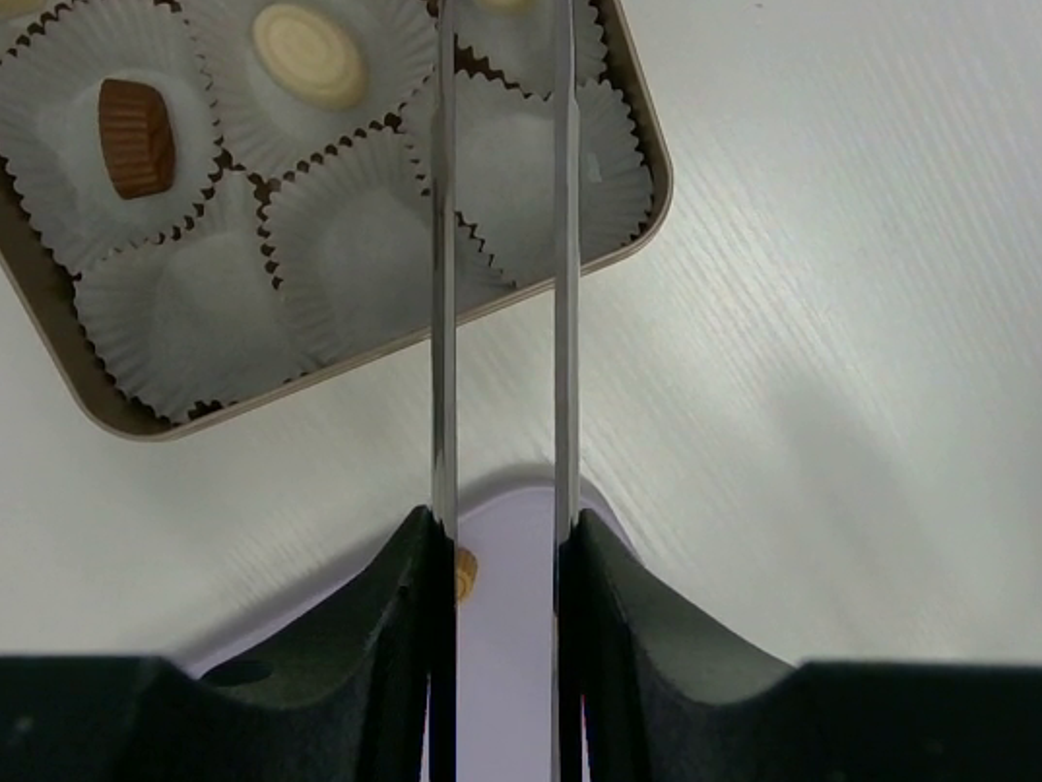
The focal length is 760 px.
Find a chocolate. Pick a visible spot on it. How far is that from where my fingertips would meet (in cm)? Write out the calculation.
Where the fingertips would meet: pixel (504, 528), depth ≈ 14.9 cm
Chocolate: pixel (134, 125), depth ≈ 22.9 cm
Forward = object depth - fingertip depth = 22.9 - 14.9 = 8.0 cm
Right of the fingertips ≈ -11.4 cm
Down from the fingertips ≈ -11.2 cm
Total distance = sqrt(forward^2 + right^2 + down^2) = sqrt(8.0^2 + (-11.4)^2 + (-11.2)^2) = 17.9 cm
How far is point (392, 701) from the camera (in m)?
0.078
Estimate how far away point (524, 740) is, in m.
0.310
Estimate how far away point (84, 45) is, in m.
0.229
